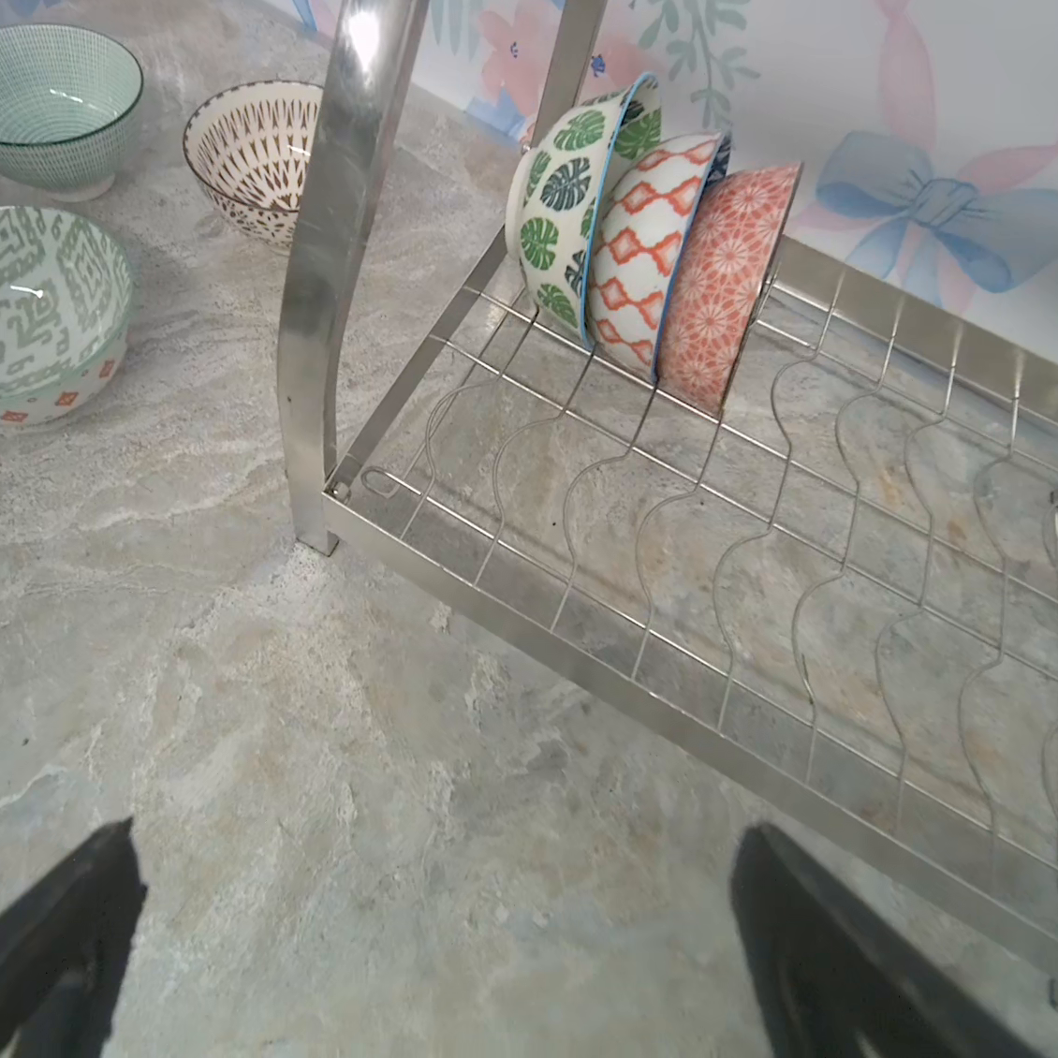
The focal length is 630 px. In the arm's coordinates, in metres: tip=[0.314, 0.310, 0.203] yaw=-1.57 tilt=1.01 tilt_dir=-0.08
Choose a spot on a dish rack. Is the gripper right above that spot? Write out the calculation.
Dish rack: pixel (832, 576)
Going straight down, the gripper lands at: (371, 884)
Gap right in the picture ≈ 0.247 m
Gap up in the picture ≈ 0.135 m
Picture right, in the arm's axes = (cos(yaw), sin(yaw)) = (cos(-1.57), sin(-1.57)) = (0.001, -1.000)
Picture up, in the arm's axes = (-sin(yaw), cos(yaw)) = (1.000, 0.001)
Move = gap right × picture right + gap up × picture up = 0.247 × (0.001, -1.000) + 0.135 × (1.000, 0.001) = (0.135, -0.247) m
Target = tip + move = (0.314, 0.310) + (0.135, -0.247) = (0.449, 0.063) m
Length of the move = √(0.135² + (-0.247)²) = 0.281 m
Lined up (within 0.02 m)? 0.281 ≥ 0.02, so no
